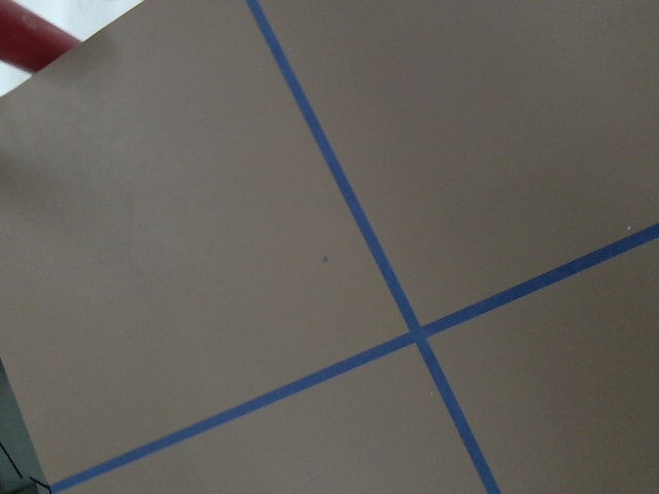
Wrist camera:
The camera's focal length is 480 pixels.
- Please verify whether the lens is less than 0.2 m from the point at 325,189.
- no
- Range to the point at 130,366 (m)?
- 0.460 m
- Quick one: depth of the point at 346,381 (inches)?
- 16.3 in
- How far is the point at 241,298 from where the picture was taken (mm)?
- 436 mm
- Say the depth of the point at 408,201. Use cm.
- 40.3 cm
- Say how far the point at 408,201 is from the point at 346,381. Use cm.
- 16.4 cm
